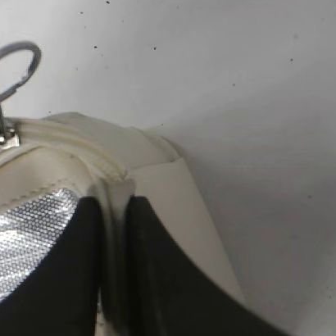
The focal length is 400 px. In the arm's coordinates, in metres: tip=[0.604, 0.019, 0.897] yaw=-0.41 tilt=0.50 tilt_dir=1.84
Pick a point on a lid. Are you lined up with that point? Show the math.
Lid: pixel (116, 212)
Going straight down, the gripper lands at: (176, 182)
Gap right in the image: about 0.003 m
Gap up in the image: about 0.008 m, ignoring height (the point only appears below the landing spot because of the viewpoint)
Image right, in the arm's axes = (cos(yaw), sin(yaw)) = (cos(-0.41), sin(-0.41)) = (0.917, -0.399)
Image up, in the arm's axes = (-sin(yaw), cos(yaw)) = (0.399, 0.917)
Move = gap right * image right + gap up * image up = 0.003 * (0.917, -0.399) + 0.008 * (0.399, 0.917) = (0.006, 0.006) m
New position = tip + move = (0.604, 0.019) + (0.006, 0.006) = (0.610, 0.025) m
Distance to move = sqrt(0.006^2 + 0.006^2) = 0.008 m
Lined up (within 0.02 m)? 0.008 < 0.02, so yes
